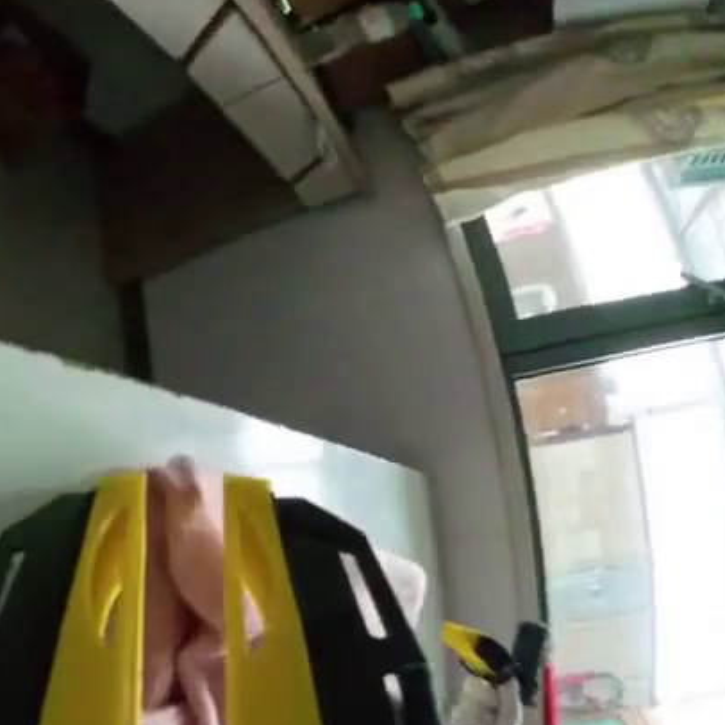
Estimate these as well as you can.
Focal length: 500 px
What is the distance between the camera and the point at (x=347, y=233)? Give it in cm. 117.6 centimeters
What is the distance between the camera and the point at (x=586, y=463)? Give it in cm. 129.0 centimeters
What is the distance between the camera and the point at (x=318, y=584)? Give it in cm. 8.5 centimeters
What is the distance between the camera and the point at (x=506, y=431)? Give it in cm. 100.5 centimeters
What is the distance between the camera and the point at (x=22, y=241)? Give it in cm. 99.7 centimeters
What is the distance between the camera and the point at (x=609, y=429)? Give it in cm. 129.1 centimeters
